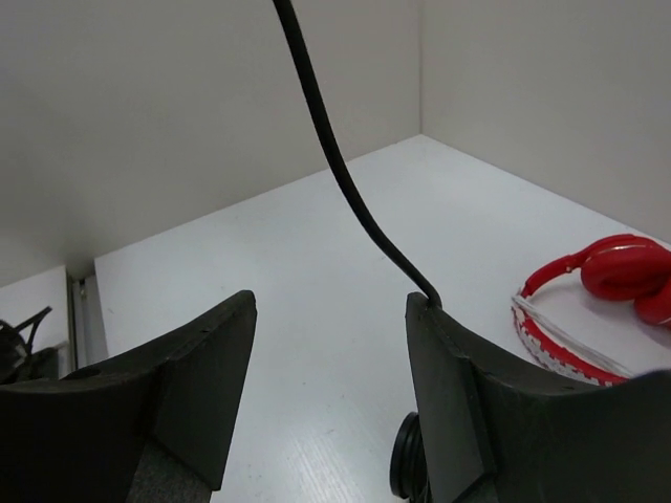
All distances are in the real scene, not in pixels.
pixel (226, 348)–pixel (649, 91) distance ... 59.7 centimetres
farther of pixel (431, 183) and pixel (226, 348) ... Pixel (431, 183)
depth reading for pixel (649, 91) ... 49.5 centimetres
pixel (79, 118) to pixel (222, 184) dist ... 23.5 centimetres
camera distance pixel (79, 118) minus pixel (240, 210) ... -17.2 centimetres
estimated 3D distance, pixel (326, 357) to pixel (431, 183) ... 40.4 centimetres
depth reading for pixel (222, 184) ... 73.4 centimetres
